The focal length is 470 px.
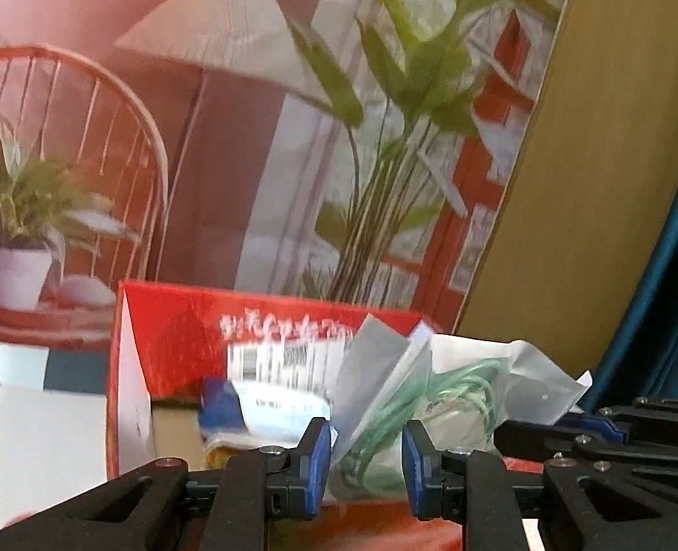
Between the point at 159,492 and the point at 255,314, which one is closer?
the point at 159,492

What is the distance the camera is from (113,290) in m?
0.571

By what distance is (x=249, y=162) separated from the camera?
1.880 ft

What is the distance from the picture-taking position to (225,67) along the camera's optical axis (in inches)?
20.19

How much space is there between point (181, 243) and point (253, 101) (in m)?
0.200

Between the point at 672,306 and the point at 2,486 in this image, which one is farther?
the point at 672,306

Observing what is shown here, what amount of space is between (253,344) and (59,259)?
1.022 ft

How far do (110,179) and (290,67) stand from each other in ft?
0.837

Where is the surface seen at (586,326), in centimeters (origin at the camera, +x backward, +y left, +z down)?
(-76.8, -44.7, 8.6)

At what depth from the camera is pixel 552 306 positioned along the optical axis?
0.769 meters

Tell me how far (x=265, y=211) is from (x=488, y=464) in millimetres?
543

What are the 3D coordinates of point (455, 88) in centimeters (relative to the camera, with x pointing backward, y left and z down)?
(-62.2, -16.3, -26.9)

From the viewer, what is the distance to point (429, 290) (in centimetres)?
74.4

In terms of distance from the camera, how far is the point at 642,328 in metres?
0.673

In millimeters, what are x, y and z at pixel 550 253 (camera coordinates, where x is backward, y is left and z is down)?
(-745, -357, -42)

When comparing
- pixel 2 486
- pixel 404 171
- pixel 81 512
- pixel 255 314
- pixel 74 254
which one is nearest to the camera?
pixel 81 512

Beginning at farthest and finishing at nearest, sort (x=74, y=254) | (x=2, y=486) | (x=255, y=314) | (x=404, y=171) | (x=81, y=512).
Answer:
(x=404, y=171), (x=74, y=254), (x=255, y=314), (x=2, y=486), (x=81, y=512)

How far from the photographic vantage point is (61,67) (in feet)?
1.436

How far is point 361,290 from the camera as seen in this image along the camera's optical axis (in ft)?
2.308

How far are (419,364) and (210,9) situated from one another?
49.3cm

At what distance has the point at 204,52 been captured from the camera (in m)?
0.496

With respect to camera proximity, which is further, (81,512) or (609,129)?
(609,129)

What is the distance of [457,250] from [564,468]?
26.33 inches
